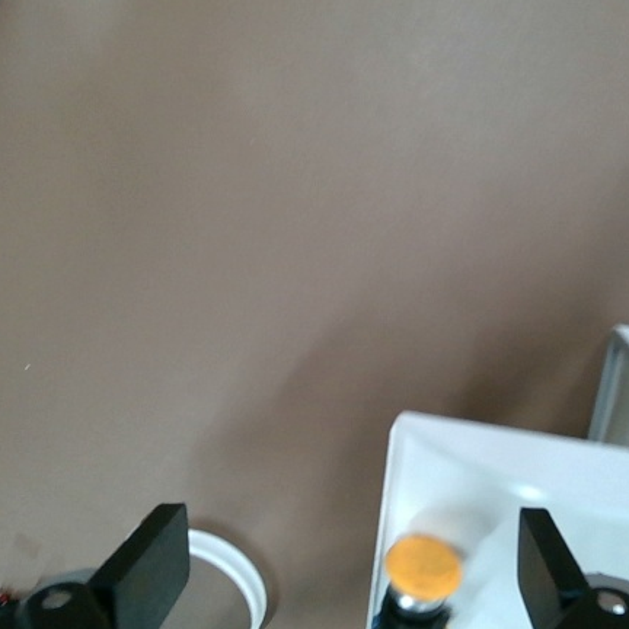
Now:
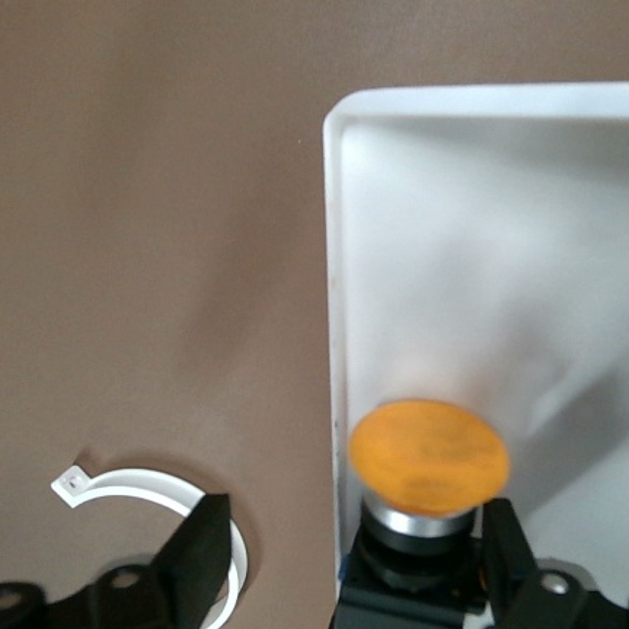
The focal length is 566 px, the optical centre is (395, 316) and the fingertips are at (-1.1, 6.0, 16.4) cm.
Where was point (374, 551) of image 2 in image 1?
[393, 614]
